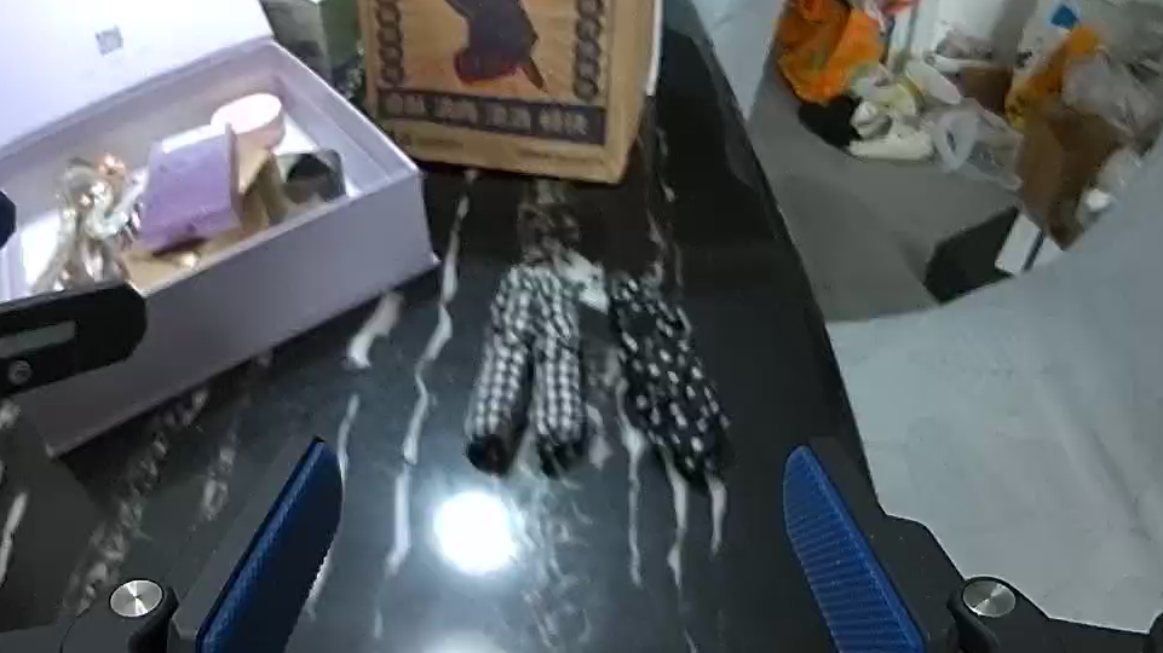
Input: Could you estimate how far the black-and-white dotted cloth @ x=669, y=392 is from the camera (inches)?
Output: It's 11.2 inches away.
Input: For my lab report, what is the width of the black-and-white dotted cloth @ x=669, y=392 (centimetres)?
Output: Best guess: 3.2 centimetres.
